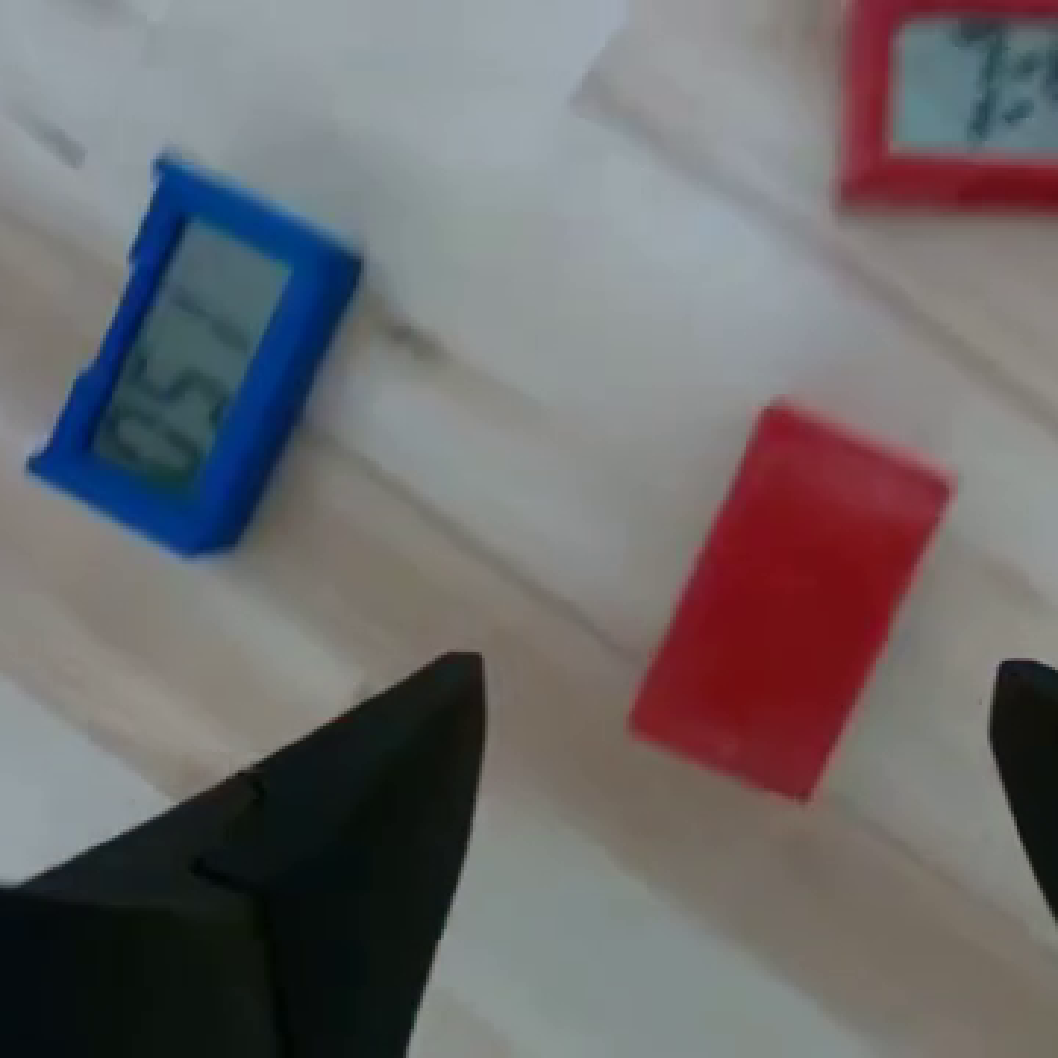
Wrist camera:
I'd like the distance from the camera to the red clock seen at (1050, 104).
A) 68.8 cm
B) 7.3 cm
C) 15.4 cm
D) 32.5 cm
C
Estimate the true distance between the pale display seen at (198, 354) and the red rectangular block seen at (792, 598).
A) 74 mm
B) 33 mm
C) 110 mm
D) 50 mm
C
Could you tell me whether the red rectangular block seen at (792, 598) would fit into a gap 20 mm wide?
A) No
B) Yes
A
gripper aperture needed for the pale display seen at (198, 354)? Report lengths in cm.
1.9 cm
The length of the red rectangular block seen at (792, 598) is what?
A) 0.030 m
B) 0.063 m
B
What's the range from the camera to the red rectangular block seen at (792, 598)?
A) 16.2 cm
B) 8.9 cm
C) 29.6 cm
A
